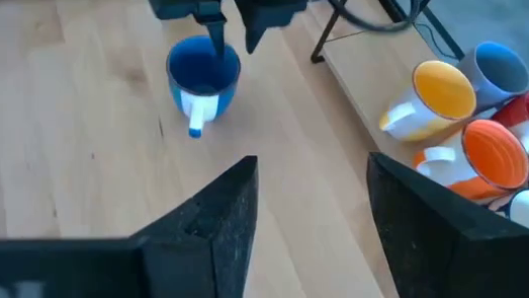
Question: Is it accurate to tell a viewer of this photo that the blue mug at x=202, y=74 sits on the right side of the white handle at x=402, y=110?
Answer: no

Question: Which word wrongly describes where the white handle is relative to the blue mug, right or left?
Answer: left

